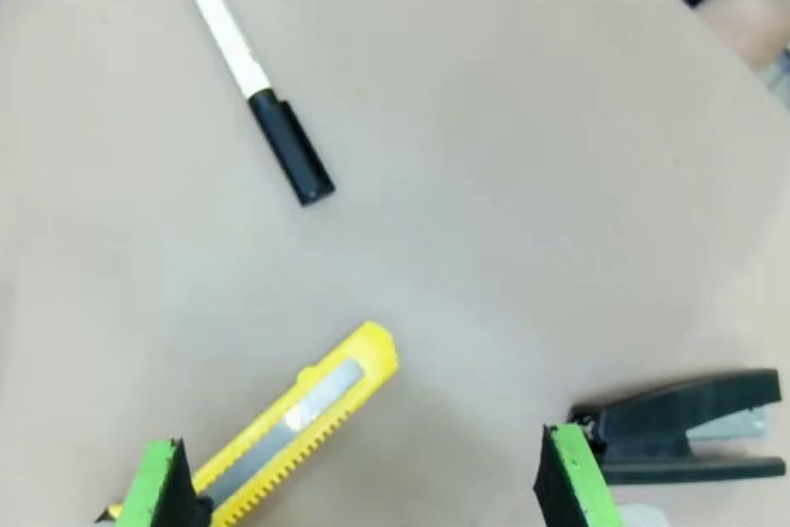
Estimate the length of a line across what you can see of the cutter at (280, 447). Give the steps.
Real size: about 2.4 cm
Endpoints: (255, 419), (298, 466)
Size in the image = sqrt((298 - 255)^2 + (466 - 419)^2) = 64 px
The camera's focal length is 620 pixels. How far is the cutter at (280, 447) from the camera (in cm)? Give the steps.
Distance from the camera = focal length * real size / size in the image = 620 * 2.4 / 64 = 23.2 cm
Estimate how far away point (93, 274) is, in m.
0.24
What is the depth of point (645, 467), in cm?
23.6
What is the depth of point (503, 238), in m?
0.26
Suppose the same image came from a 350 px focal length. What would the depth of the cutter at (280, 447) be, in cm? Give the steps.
Distance from the camera = focal length * real size / size in the image = 350 * 2.4 / 64 = 13.1 cm
